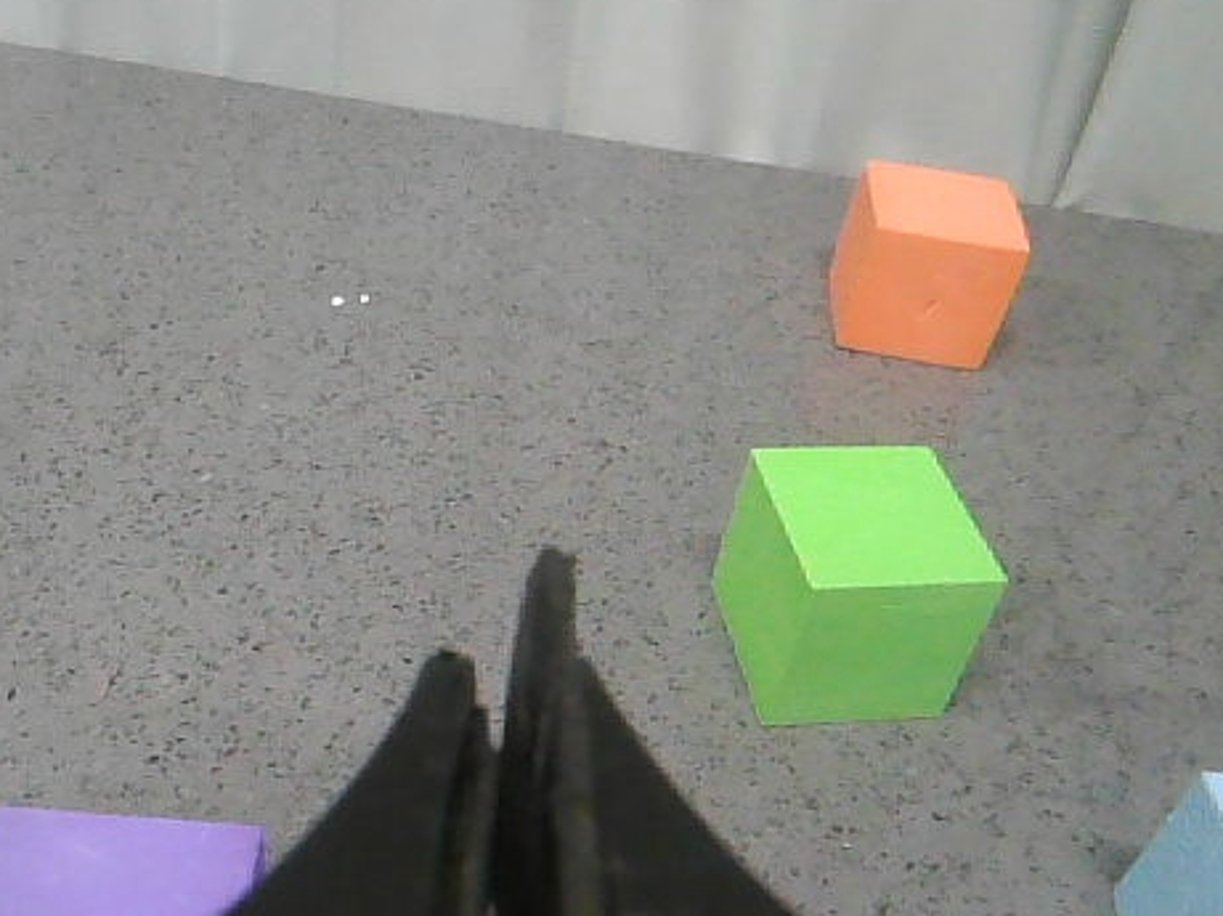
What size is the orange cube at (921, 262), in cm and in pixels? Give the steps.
True span ≈ 8.0 cm
Edges: (835, 247), (1021, 281)
Span in the image = √((1021 − 835)² + (281 − 247)²) = 189 px
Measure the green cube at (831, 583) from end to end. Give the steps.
True span ≈ 9.3 cm
Edges: (717, 589), (1003, 575)
Span in the image = √((1003 − 717)² + (589 − 575)²) = 286 px
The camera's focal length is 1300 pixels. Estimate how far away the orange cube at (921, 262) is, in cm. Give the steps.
Depth = focal length × true span / span in the image = 1300 × 8.0 / 189 = 55.0 cm
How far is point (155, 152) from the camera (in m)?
0.626
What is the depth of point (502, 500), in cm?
46.8
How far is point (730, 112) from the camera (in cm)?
67.7
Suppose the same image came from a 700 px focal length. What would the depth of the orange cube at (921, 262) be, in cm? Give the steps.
Depth = focal length × true span / span in the image = 700 × 8.0 / 189 = 29.6 cm
